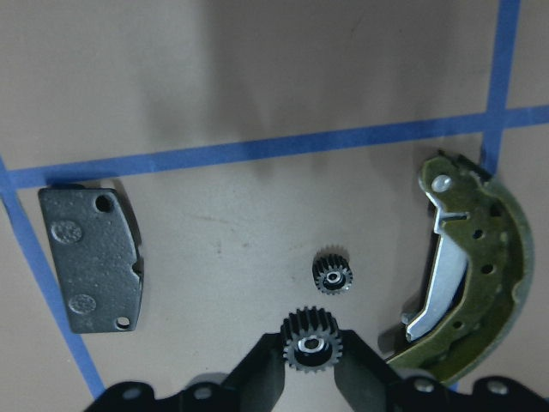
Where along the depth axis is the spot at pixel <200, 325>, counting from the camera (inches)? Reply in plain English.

In camera coordinates, the spot at pixel <200, 325> has a depth of 9.5 inches.

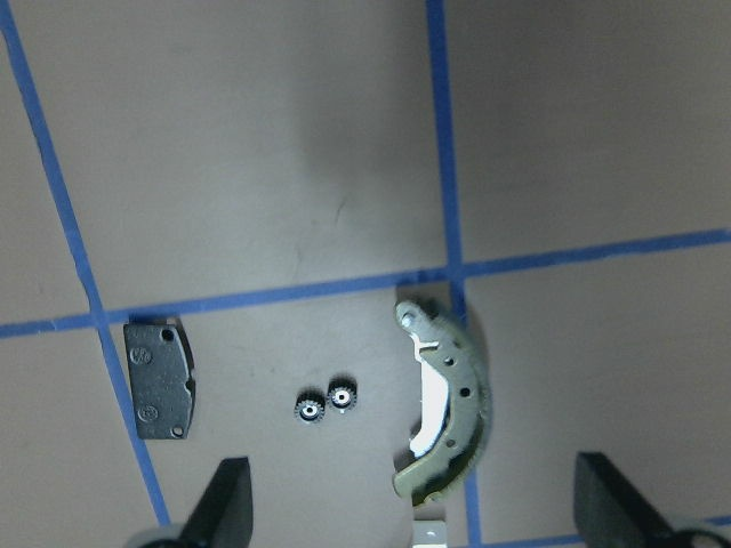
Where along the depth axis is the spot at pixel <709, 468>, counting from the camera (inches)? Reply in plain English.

In camera coordinates, the spot at pixel <709, 468> has a depth of 15.8 inches.

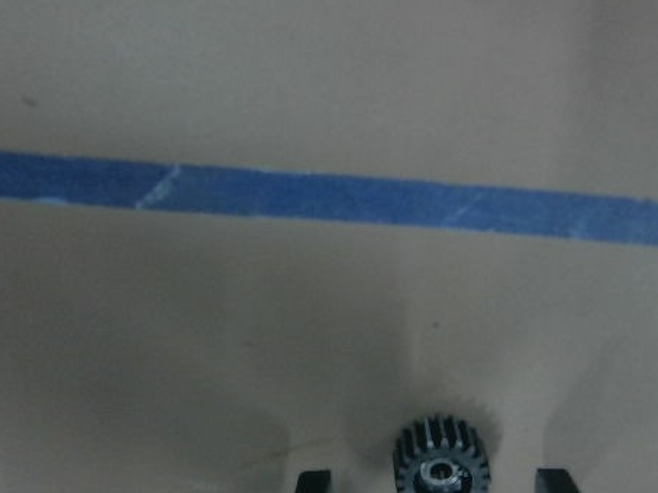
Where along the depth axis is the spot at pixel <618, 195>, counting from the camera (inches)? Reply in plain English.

In camera coordinates, the spot at pixel <618, 195> has a depth of 5.3 inches.

